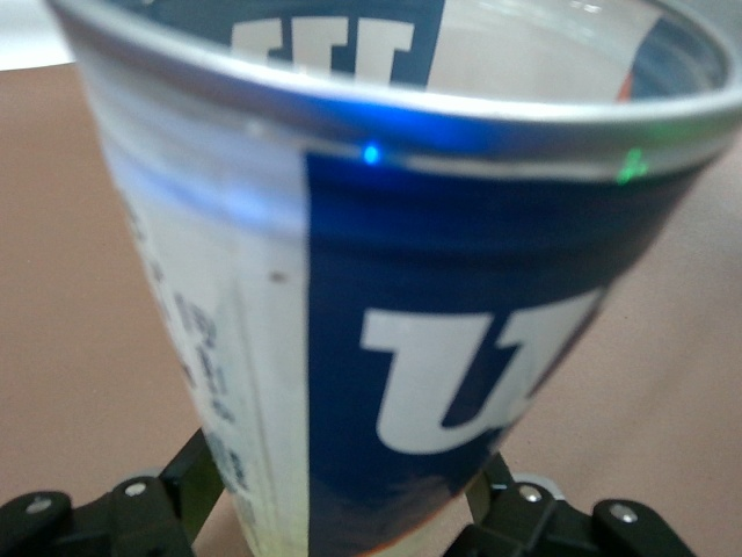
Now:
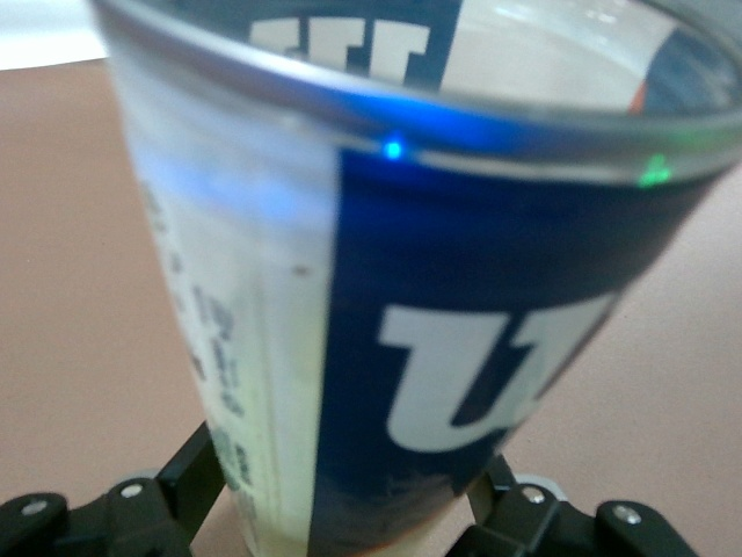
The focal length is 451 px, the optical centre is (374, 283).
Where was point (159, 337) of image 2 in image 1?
[160, 337]
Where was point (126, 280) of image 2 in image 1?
[127, 280]
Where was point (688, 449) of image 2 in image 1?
[687, 450]
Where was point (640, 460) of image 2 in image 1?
[640, 460]
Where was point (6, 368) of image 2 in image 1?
[7, 369]
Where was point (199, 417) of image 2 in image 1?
[200, 417]
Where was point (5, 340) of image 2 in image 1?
[6, 341]
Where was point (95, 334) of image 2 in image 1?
[96, 335]
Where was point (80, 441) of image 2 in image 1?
[81, 442]
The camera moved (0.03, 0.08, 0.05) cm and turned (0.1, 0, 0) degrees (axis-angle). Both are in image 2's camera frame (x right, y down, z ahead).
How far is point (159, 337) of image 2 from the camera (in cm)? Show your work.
In image 1: (160, 337)
Lens distortion: small
Without the rotation = (160, 337) rotated by (-0.1, 0, 0) degrees = (160, 338)
Disparity in x = 160 - 159 = 1 px, too small to triangulate
Depth by eye: about 24.7 cm
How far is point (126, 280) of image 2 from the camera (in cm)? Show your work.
In image 1: (127, 280)
Lens distortion: small
Without the rotation = (127, 280) rotated by (-0.1, 0, 0) degrees = (127, 281)
Disparity in x = 127 - 126 = 1 px, too small to triangulate
Depth by eye: about 26.9 cm
